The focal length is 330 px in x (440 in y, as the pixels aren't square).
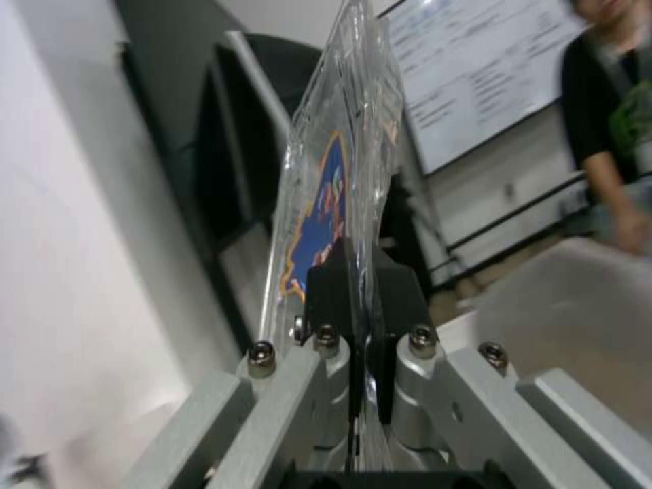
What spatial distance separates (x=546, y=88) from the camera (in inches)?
86.59

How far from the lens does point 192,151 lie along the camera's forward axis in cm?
77.4

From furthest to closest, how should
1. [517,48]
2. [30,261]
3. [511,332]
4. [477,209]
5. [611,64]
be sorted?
[477,209] > [517,48] > [611,64] > [30,261] > [511,332]

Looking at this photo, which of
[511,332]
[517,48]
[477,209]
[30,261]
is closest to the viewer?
[511,332]

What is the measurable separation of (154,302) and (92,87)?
1.272ft

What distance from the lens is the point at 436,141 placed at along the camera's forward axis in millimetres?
2335

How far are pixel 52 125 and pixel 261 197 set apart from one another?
471 mm

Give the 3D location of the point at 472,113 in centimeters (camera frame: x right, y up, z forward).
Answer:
(101.2, 68.3, 227.3)

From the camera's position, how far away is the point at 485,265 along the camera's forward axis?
258.2 cm

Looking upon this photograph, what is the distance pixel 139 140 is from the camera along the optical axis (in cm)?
82.7

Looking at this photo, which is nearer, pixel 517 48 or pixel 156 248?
pixel 156 248

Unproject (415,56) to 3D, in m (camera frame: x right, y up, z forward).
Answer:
(0.610, 0.963, 2.235)

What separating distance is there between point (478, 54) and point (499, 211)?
885 millimetres

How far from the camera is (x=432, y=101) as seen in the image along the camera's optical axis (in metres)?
2.28

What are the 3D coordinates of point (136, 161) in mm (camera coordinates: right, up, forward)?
(-462, 151, 796)

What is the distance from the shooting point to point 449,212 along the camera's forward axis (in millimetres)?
2549

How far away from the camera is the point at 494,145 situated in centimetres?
241.0

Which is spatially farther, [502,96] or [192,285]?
[502,96]

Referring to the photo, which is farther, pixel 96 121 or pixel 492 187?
pixel 492 187

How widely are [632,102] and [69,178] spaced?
6.153 ft

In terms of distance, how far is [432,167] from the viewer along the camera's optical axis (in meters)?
2.38

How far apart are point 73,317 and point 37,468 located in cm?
24.9

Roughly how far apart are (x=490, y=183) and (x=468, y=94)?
54.8 centimetres
